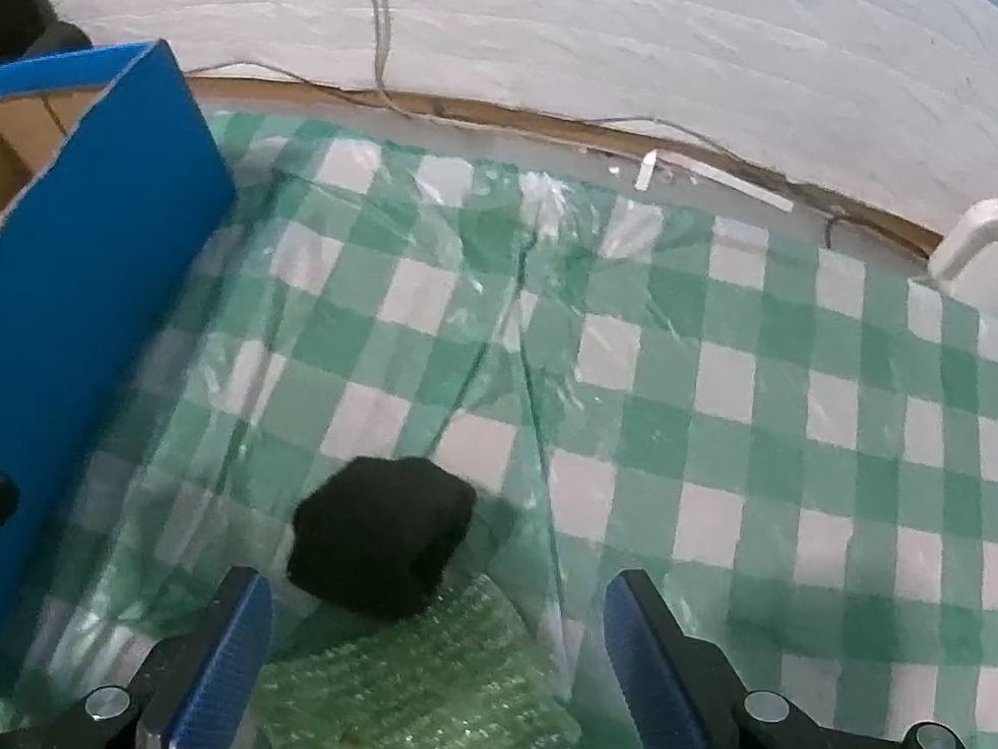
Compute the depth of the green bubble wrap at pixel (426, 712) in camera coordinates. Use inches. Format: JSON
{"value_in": 8}

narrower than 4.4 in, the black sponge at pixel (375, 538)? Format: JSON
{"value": true}

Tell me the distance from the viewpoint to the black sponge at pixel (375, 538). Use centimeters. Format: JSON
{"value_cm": 21}

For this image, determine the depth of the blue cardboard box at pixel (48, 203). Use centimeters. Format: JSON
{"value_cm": 20}

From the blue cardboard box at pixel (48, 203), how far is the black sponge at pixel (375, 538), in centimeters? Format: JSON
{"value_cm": 18}

